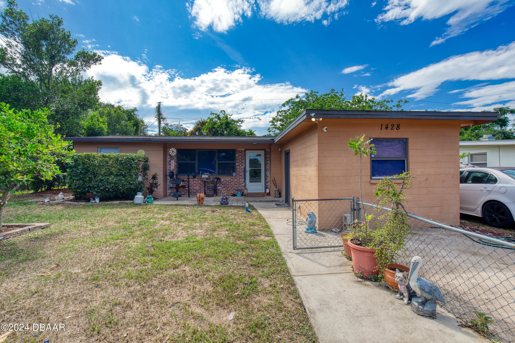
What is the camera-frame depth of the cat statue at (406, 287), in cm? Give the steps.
Edges: (396, 269), (410, 300)
Real span across the line of sight ≈ 36.2 cm
Span in pixels = sqrt((410 - 396)^2 + (300 - 269)^2) = 34 px
Focal length ≈ 200 px
Depth = focal length * real span / span in pixels = 200 * 36.2 / 34 = 212.9 cm
